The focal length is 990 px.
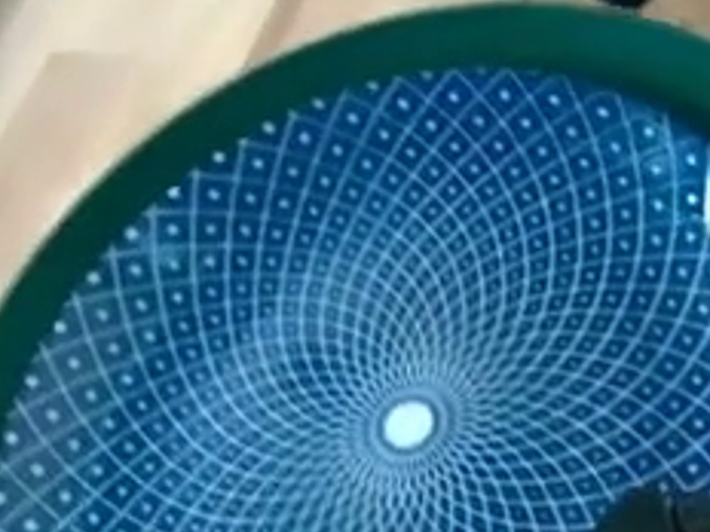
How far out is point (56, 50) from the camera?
16.46 inches

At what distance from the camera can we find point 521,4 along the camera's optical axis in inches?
11.19

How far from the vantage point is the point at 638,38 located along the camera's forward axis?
0.266 metres

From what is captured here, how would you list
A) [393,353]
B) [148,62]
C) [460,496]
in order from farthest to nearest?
1. [148,62]
2. [393,353]
3. [460,496]

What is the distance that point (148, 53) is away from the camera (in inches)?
15.65

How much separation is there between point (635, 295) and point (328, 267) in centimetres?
8.7

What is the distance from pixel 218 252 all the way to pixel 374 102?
2.44 inches

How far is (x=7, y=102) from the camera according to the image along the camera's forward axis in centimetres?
41.2

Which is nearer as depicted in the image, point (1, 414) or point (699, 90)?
point (699, 90)

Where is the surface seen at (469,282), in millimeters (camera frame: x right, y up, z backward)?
(31, -5, -266)

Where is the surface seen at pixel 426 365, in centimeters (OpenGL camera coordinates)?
(1.9, -2.6, -25.8)

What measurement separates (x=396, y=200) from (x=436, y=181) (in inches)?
0.49

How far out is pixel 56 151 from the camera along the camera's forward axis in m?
0.387

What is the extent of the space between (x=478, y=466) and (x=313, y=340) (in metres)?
0.063

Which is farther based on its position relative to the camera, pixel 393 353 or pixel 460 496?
pixel 393 353

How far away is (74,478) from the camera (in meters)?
0.275

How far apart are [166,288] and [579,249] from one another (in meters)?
0.118

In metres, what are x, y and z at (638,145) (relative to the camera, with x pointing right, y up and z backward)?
(0.075, 0.032, -0.258)

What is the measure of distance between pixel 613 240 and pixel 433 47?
83 millimetres

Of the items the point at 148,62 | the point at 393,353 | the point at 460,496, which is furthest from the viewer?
the point at 148,62

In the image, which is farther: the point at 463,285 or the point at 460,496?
the point at 463,285

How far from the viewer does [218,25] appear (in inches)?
15.42

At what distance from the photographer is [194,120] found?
0.311m
